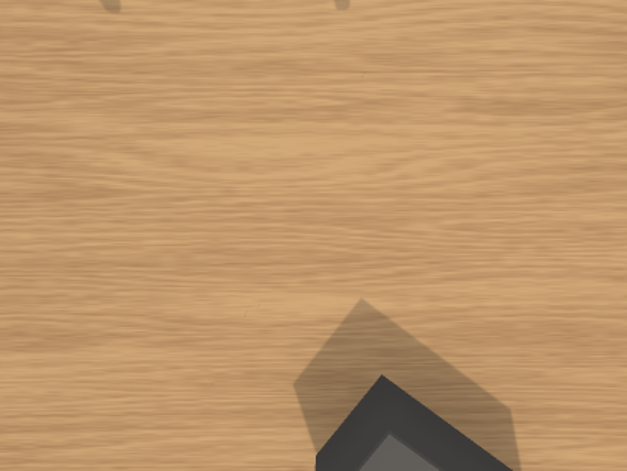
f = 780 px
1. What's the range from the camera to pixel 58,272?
28.8cm.
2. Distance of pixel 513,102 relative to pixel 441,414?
11.8cm.
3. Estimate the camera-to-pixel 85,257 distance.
28.7cm.
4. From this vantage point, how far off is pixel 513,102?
27.1cm.
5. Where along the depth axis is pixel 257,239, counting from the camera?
28.3cm.
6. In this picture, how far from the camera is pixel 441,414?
29.2cm.
